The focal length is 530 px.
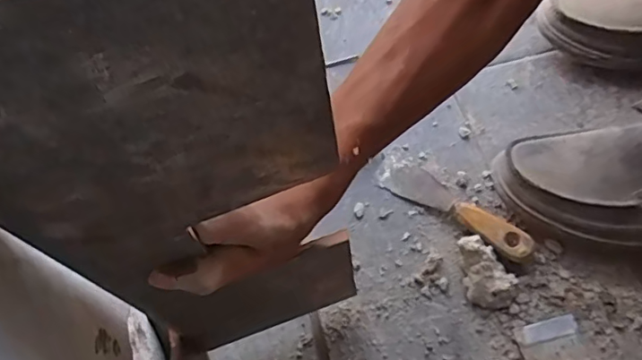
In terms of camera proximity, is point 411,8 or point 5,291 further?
point 411,8

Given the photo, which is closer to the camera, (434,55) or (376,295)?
(434,55)

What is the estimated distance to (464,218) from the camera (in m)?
0.489

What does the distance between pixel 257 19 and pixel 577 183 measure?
1.274 ft

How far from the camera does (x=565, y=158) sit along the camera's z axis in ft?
1.563

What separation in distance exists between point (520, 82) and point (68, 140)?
0.503 meters

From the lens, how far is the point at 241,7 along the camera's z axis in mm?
160

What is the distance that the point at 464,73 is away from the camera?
1.177 ft

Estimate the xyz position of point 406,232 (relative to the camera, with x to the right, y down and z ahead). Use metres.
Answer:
(0.082, 0.050, 0.508)

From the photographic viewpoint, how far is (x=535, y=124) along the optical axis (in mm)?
552

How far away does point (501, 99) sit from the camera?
0.566m

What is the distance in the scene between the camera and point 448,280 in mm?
481

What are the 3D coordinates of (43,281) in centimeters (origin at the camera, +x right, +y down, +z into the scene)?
(-12.7, 4.7, 24.3)

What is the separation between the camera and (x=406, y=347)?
0.459m

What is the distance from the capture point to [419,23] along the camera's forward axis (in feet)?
1.111

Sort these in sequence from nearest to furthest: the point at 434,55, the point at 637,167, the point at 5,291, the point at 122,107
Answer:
the point at 122,107 < the point at 5,291 < the point at 434,55 < the point at 637,167

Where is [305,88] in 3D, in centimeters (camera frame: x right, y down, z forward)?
(-0.6, -3.5, 20.1)

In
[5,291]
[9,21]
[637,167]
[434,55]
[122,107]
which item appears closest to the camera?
[9,21]

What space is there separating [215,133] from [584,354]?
0.388m

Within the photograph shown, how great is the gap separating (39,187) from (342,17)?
1.617 ft

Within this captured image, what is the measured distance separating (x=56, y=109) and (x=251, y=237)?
0.139m

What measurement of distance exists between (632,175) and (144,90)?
42.3cm

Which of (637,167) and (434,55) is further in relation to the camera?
(637,167)
